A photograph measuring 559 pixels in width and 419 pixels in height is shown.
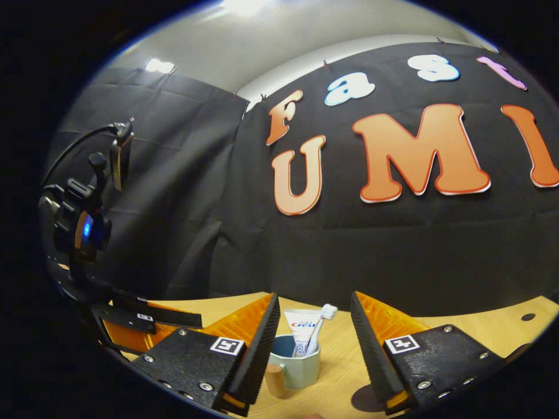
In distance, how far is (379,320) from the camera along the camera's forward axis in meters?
0.083

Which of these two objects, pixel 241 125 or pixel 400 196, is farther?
pixel 241 125

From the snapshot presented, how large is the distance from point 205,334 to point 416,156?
53.9cm

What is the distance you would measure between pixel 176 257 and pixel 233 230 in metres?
0.359

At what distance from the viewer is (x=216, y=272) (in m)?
0.881

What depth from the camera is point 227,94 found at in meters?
1.019

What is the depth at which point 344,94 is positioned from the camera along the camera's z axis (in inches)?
22.69

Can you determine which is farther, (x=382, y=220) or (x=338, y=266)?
(x=338, y=266)

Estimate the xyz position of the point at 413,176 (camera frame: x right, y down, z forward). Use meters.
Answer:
(0.329, -0.099, 0.373)

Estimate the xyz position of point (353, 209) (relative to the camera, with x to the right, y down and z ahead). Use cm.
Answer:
(21.3, 0.0, 50.8)

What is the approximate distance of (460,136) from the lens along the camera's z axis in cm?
26.2

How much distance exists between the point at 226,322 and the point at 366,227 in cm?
46.7

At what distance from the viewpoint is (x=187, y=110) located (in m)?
0.842

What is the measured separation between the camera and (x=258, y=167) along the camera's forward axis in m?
0.901

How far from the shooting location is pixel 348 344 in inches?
10.37

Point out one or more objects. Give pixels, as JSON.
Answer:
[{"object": "toothpaste", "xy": [301, 331]}, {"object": "cup", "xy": [299, 364]}]

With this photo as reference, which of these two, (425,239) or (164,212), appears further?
(164,212)

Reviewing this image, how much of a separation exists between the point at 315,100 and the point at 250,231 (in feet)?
2.421
